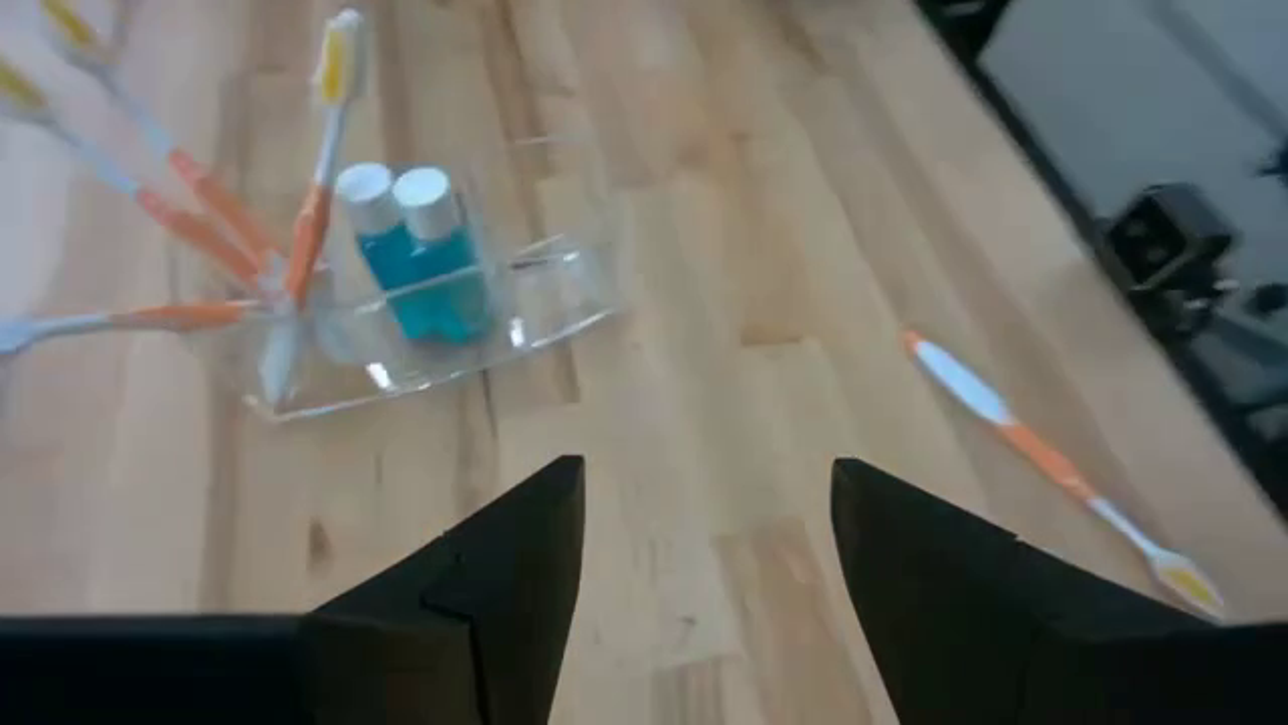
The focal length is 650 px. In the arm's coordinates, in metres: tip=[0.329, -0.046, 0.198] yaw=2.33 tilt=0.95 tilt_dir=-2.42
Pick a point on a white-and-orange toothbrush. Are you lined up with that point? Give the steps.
White-and-orange toothbrush: at (1178, 574)
Spot straight below the gripper: (658, 676)
Gap right in the picture ≈ 0.241 m
Gap up in the picture ≈ 0.042 m
Picture right, in the arm's axes = (cos(yaw), sin(yaw)) = (cos(2.33), sin(2.33)) = (-0.688, 0.725)
Picture up, in the arm's axes = (-sin(yaw), cos(yaw)) = (-0.725, -0.688)
Move = gap right · picture right + gap up · picture up = 0.241 · (-0.688, 0.725) + 0.042 · (-0.725, -0.688) = (-0.196, 0.146) m
Goal = tip + move = (0.329, -0.046) + (-0.196, 0.146) = (0.133, 0.100) m
Distance to move = √((-0.196)² + 0.146²) = 0.244 m
Lined up (within 0.02 m)? 0.244 ≥ 0.02, so no
